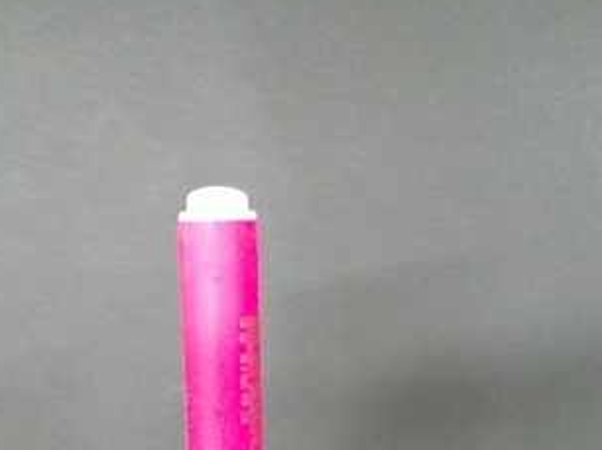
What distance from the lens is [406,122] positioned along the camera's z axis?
27.3 centimetres

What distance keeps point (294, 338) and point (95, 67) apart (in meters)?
0.117

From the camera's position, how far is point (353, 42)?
27.5 centimetres

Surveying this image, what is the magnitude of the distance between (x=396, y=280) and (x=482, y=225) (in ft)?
0.117

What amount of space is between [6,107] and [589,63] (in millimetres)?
203

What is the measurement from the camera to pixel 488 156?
10.74 inches

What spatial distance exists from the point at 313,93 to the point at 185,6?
5.3 centimetres

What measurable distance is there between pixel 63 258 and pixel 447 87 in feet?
0.481

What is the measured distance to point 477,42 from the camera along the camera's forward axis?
27.5 centimetres

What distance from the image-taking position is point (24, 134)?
10.65 inches

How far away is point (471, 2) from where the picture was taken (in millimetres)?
276

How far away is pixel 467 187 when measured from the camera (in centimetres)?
27.2

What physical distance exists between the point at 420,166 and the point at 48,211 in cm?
13.1

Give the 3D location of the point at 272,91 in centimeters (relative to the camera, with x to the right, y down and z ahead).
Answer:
(-1.0, -4.5, 27.3)

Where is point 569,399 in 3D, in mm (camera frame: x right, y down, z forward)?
(95, 62, 267)

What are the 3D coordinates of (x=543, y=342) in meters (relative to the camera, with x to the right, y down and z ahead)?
(0.086, 0.042, 0.268)

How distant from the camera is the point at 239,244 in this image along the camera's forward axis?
0.454ft

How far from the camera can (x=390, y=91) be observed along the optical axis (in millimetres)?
274
